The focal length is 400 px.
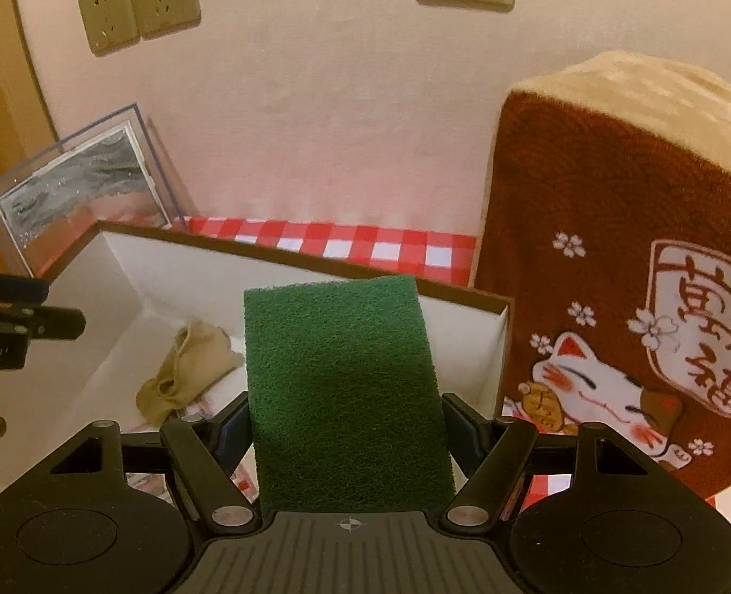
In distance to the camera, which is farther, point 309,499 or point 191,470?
point 309,499

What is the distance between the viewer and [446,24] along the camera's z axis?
28.2 cm

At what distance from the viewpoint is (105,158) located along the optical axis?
0.361 m

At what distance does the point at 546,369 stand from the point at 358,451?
0.164m

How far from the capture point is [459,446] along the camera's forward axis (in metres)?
0.109

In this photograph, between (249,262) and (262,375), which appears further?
(249,262)

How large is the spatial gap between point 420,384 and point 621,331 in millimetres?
126

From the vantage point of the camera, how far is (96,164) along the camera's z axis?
0.357m

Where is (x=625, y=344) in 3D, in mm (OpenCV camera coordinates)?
(137, 24, 178)

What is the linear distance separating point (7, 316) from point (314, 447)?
15.8 cm

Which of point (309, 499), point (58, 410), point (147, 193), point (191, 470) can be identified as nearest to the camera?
point (191, 470)

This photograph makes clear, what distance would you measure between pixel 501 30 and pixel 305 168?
0.817ft

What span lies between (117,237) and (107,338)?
104 mm

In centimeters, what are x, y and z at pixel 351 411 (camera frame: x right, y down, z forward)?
(-0.4, 3.5, 12.1)

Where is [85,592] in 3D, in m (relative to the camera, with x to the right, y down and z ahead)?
(-0.036, 0.038, 0.031)

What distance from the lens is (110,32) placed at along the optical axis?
0.314 m

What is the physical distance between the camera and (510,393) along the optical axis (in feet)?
0.885

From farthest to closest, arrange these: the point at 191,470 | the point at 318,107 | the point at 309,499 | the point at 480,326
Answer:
the point at 318,107 → the point at 480,326 → the point at 309,499 → the point at 191,470

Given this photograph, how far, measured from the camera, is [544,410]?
0.821ft

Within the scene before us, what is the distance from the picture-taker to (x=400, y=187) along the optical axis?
411mm

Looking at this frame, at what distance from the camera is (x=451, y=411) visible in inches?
4.61

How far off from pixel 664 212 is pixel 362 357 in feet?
0.448

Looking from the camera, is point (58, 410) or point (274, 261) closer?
point (274, 261)
